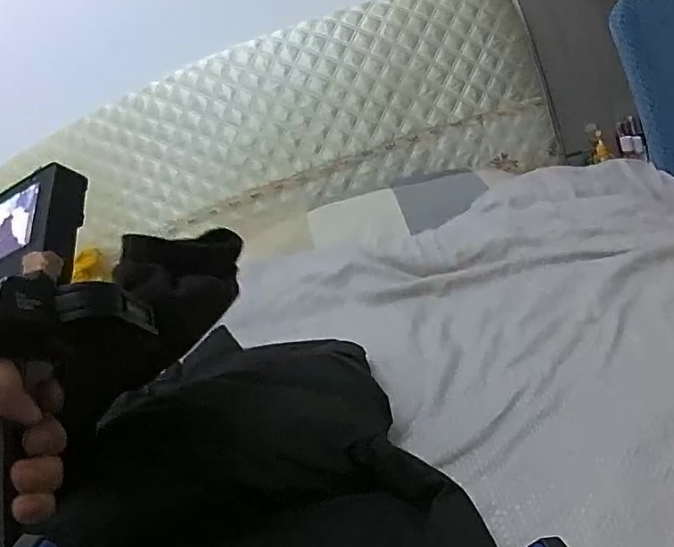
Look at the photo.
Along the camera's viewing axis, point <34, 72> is 48 inches out.
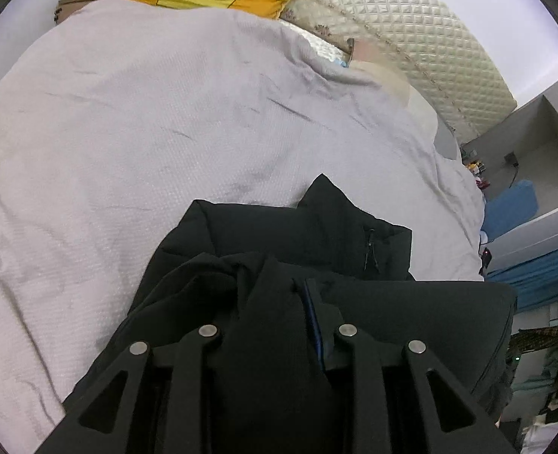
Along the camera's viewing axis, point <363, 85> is 18 inches out.
